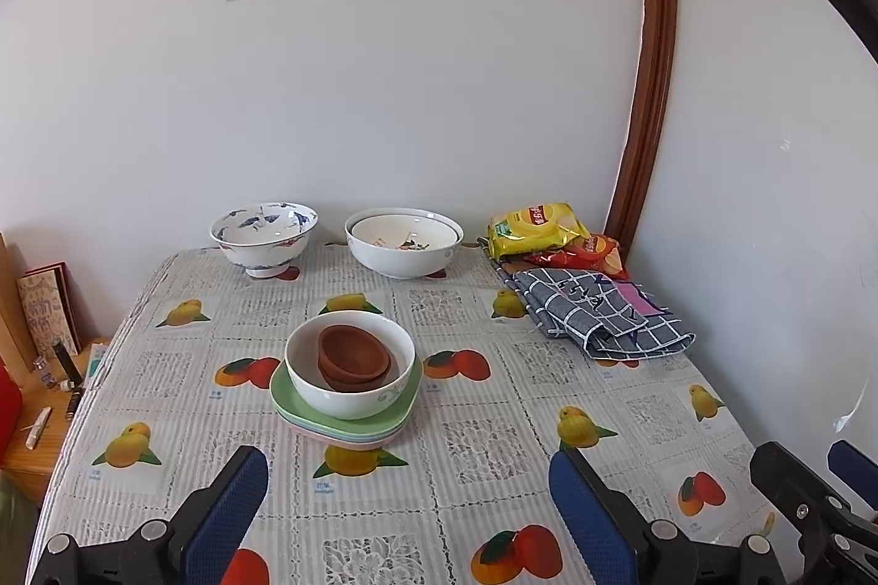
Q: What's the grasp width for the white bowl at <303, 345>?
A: Around 11.9 centimetres
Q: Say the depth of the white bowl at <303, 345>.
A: Around 36.1 centimetres
